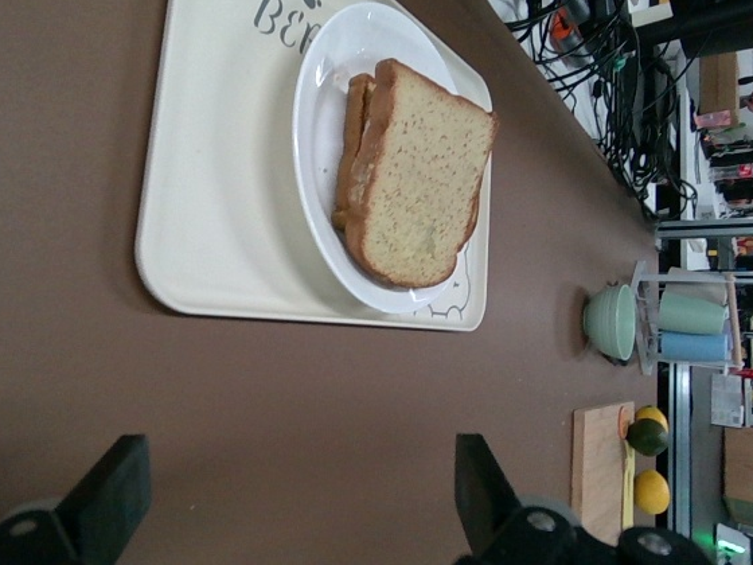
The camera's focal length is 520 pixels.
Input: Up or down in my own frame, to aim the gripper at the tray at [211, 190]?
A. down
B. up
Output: B
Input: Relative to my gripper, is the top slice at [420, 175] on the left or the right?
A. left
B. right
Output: B
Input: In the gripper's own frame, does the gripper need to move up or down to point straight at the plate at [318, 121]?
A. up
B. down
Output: A
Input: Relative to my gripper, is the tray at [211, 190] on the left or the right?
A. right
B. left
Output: B
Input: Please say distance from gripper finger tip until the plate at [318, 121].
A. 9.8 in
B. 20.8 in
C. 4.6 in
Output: A
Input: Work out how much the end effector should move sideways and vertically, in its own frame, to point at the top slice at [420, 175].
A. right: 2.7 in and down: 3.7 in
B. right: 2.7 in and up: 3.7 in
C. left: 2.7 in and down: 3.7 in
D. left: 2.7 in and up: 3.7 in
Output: B
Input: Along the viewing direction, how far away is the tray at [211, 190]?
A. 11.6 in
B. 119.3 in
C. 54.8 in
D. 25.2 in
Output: A
